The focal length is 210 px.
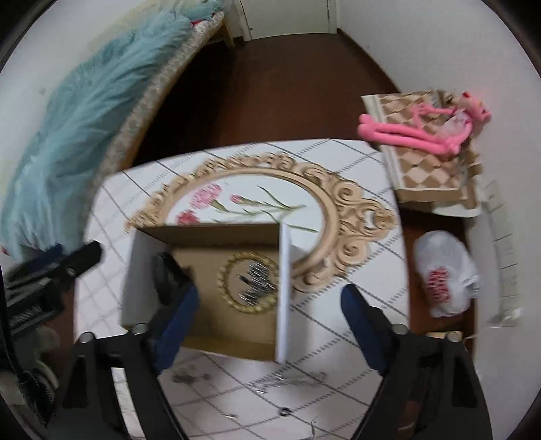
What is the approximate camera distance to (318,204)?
25.5 centimetres

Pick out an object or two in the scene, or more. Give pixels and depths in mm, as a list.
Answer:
- checkered board (426, 169): 469 mm

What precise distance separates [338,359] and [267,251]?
0.150 metres

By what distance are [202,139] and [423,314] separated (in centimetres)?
122.3

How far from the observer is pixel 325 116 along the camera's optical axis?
2.885 ft

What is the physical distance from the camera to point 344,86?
3.115ft

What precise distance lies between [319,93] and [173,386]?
1285 mm

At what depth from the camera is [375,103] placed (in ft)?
1.940

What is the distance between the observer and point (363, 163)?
0.860 feet

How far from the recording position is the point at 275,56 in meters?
1.191

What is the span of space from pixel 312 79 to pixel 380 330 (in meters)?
1.361

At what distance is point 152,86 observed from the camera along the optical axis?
0.516 m

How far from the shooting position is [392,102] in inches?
21.92

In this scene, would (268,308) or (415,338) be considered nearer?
(415,338)

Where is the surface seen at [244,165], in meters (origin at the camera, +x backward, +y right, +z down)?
(-0.294, -0.036, -0.095)

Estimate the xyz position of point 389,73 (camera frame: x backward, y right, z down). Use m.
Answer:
(-0.818, 0.714, -0.933)

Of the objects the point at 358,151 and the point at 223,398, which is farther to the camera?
the point at 358,151

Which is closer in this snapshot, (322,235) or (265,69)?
(322,235)
